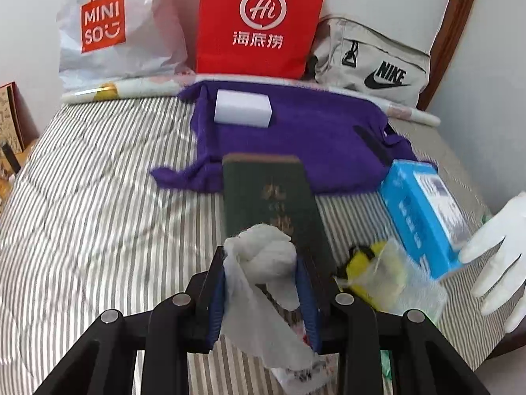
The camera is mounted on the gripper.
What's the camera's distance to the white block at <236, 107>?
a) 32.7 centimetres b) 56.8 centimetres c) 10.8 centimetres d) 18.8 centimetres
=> a)
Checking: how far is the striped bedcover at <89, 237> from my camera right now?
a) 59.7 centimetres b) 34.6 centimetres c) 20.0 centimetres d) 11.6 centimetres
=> c)
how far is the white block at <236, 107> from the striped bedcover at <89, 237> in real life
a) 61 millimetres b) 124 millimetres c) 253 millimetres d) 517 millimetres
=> c)
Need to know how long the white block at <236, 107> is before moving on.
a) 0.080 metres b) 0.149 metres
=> a)
